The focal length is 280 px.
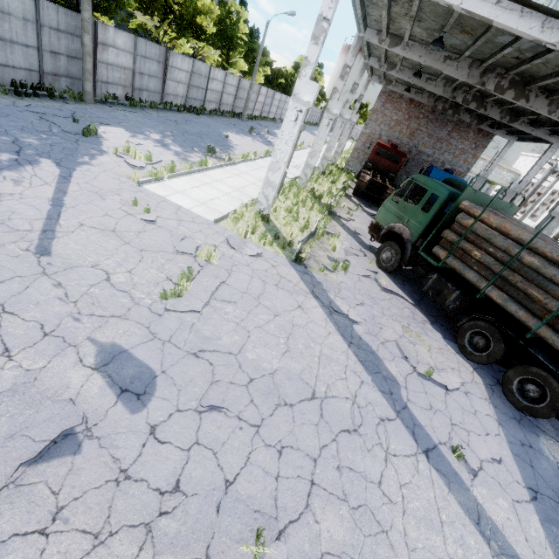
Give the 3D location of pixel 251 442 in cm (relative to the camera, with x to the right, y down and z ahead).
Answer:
(-43, 249, 428)

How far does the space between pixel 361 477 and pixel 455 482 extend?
6.42ft

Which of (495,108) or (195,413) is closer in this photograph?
(195,413)

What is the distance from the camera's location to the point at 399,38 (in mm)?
13070

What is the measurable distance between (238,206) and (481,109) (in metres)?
18.0

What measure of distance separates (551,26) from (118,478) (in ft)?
42.1

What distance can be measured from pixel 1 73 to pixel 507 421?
22548 millimetres

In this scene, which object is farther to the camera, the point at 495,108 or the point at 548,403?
the point at 495,108

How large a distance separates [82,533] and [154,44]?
25.1m

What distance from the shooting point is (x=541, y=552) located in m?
4.52

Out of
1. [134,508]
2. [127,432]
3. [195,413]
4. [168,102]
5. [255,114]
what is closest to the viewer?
[134,508]

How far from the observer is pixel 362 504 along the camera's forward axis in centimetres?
414

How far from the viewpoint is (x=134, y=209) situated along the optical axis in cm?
841

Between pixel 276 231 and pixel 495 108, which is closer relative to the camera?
pixel 276 231

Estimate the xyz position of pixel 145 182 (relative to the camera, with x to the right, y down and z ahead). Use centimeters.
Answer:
(-483, -348, 1008)

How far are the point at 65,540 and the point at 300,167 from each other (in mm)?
22666

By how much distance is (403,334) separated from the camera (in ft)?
27.0

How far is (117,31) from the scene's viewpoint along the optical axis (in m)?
16.1

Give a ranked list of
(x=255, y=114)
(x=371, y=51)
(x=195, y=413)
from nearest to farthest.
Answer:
(x=195, y=413), (x=371, y=51), (x=255, y=114)

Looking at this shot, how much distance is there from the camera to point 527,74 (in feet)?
39.5

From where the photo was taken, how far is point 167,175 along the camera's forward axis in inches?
434

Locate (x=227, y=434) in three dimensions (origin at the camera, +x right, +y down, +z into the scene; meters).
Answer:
(-0.79, 2.36, 4.25)

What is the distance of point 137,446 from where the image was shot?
12.2ft
